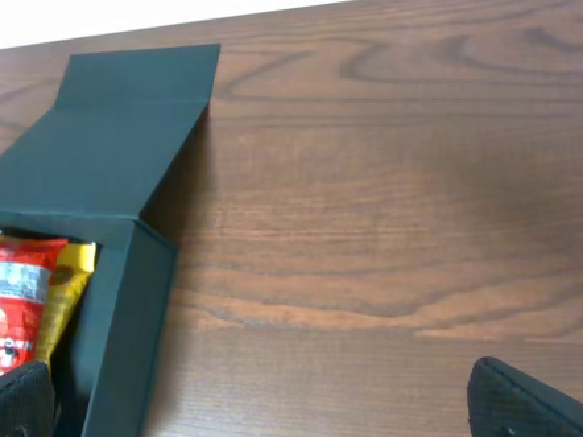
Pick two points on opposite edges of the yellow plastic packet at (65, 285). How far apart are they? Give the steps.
Physical size ≈ 10.2 cm
Endpoints: (35, 350), (84, 245)
Size in the image = √((84 − 35)² + (350 − 245)²) = 116 px
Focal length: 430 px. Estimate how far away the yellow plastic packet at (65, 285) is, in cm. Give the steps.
Depth = focal length × physical size / size in the image = 430 × 10.2 / 116 = 37.8 cm
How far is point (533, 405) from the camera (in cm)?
7.3
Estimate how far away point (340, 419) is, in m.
0.33
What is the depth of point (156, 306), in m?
0.37
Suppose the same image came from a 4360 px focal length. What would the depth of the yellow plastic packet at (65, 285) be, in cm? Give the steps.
Depth = focal length × physical size / size in the image = 4360 × 10.2 / 116 = 383.4 cm
